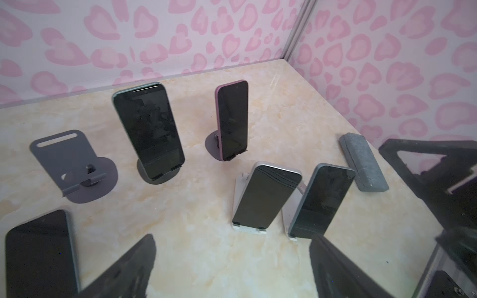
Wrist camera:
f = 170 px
Looking from the camera, where would a wedge on the purple-rimmed phone at (x=232, y=118) stop it from drifting sideways into the large black phone at (x=149, y=131), left or right?
Left.
Starting at the large black phone at (x=149, y=131) in the picture, which direction, left or right, leads horizontally to the purple-rimmed phone at (x=232, y=118)?
Right.
